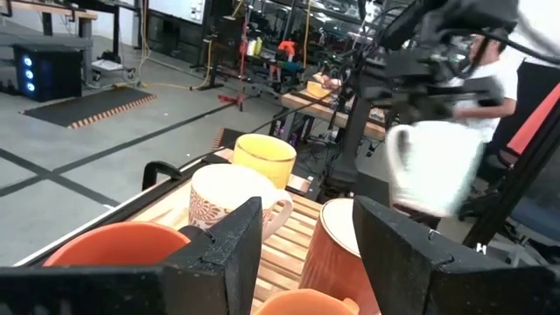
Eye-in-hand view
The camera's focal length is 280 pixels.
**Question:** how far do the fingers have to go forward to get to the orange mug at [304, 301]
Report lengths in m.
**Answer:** About 0.057 m along the axis.

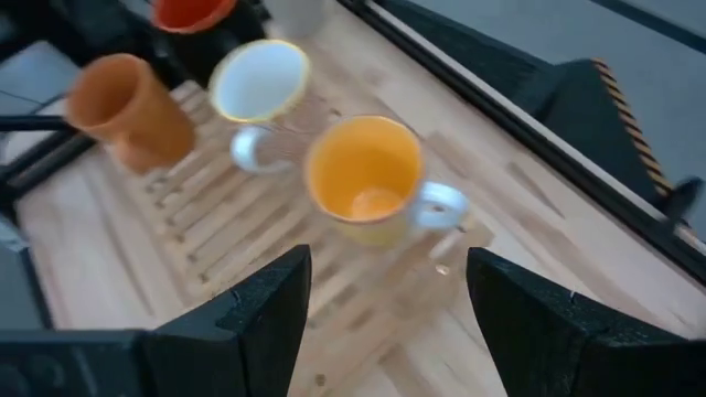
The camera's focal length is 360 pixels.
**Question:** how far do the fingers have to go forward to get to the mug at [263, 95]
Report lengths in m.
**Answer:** About 0.240 m along the axis.

